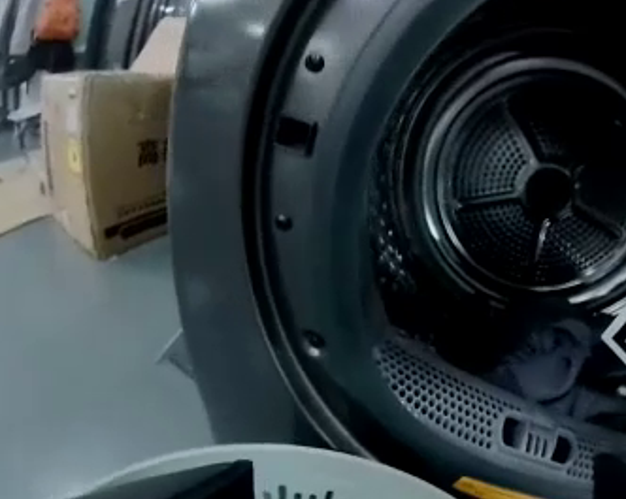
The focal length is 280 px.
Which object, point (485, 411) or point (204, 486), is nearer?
point (204, 486)

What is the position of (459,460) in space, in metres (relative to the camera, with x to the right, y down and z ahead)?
(0.096, 0.152, 0.148)

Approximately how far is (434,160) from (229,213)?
0.46 meters

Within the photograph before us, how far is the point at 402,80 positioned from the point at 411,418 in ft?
0.62

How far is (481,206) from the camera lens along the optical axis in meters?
0.49

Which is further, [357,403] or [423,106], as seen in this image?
[423,106]

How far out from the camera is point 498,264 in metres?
0.50

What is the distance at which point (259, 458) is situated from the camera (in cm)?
16.8

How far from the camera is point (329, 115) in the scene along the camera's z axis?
0.12 meters

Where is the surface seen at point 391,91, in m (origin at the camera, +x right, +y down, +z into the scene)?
(0.026, -0.063, 0.108)

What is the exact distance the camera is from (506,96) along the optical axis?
0.42 meters

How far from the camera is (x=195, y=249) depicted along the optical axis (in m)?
0.18

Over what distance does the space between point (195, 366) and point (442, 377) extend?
0.675 feet

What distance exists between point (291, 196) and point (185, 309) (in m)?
0.12

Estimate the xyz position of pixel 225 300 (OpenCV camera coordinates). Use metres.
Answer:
(-0.053, 0.029, 0.178)

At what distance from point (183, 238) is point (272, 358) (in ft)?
0.29

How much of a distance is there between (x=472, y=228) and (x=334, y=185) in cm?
48.6

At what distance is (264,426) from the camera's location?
21.4 centimetres

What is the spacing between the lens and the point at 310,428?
179 millimetres

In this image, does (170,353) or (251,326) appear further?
(170,353)

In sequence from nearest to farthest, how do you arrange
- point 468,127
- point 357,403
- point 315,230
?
point 315,230
point 357,403
point 468,127

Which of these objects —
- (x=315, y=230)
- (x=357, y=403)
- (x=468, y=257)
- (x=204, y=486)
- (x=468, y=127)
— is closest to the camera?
(x=204, y=486)

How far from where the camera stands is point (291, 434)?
0.20m
